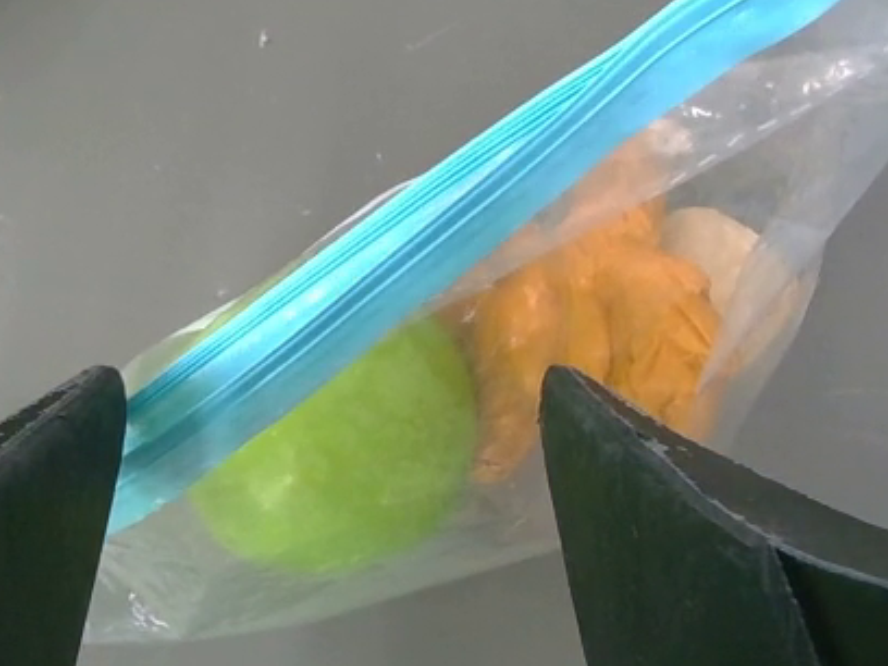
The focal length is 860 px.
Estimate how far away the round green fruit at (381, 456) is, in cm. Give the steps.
True size ≈ 7.2 cm
Endpoints: (248, 559), (470, 388)
Size in the image = sqrt((470 - 248)^2 + (559 - 388)^2) = 280 px
Depth = focal length * true size / size in the image = 860 * 7.2 / 280 = 22.1 cm
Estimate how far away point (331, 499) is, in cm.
21.0
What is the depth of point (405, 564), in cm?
27.4
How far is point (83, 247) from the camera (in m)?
0.364
